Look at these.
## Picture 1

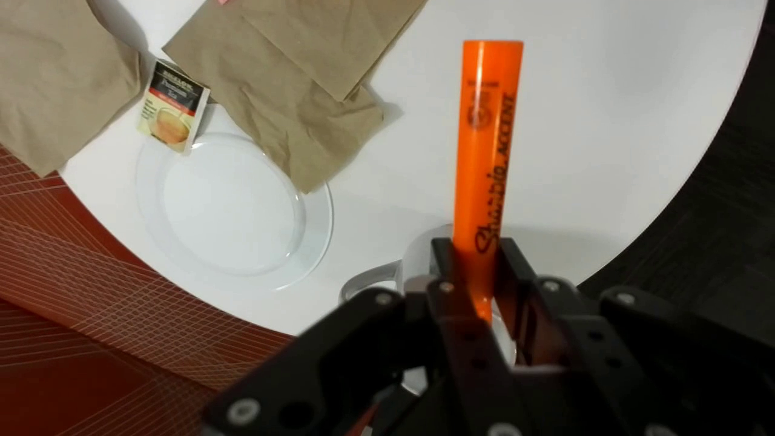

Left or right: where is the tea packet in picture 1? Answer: left
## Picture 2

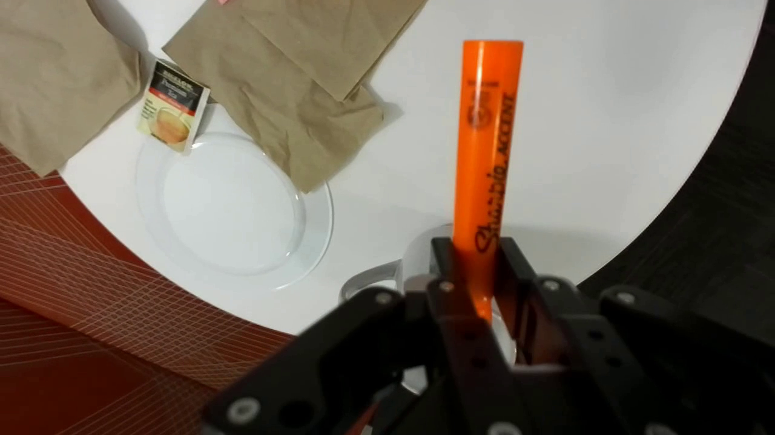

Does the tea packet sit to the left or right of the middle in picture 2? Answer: left
